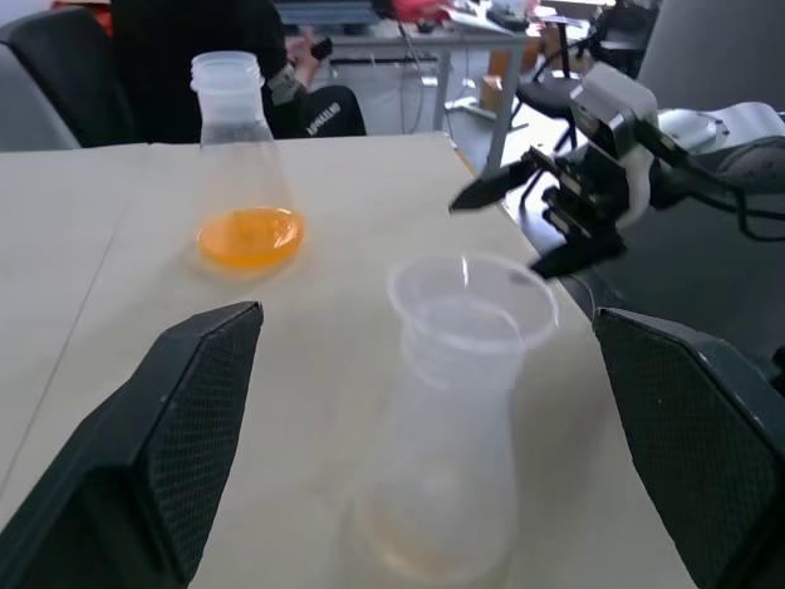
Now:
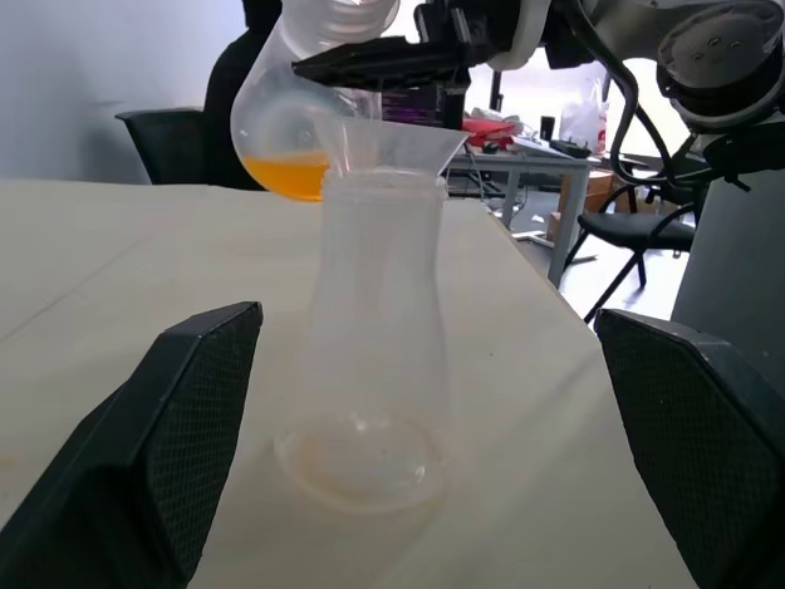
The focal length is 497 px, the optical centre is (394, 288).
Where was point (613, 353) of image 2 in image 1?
on the gripper
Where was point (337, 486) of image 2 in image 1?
[424, 546]
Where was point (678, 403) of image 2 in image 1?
on the gripper
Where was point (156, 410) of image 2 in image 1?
on the gripper
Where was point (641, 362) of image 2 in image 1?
on the gripper
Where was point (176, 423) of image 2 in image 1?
on the gripper
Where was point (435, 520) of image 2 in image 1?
[513, 561]
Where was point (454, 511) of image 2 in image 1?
[525, 548]
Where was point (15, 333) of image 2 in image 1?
[30, 414]
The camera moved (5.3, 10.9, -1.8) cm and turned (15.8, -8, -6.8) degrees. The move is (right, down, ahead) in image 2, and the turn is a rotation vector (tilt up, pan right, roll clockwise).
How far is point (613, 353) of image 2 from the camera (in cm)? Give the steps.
Same point in image 1: it moves with the camera, so can't triangulate
Depth: about 9.4 cm
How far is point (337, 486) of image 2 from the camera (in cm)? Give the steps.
Same point in image 1: (424, 546)
Lens distortion: small
With the camera's turn undone = (424, 546) rotated by (-15.8, 8, 6.8) degrees = (462, 769)
Shift in y = 769 - 486 = 283 px
Pixels from centre = 769 - 288 = 481 px
Depth = (focal length * move down - pixels from centre * move ahead) / shift = (497 * 10.9 - 481 * (-1.8)) / 283 = (5417.3 - (-865.8)) / 283 = 6283.1 / 283 = 22.2 cm
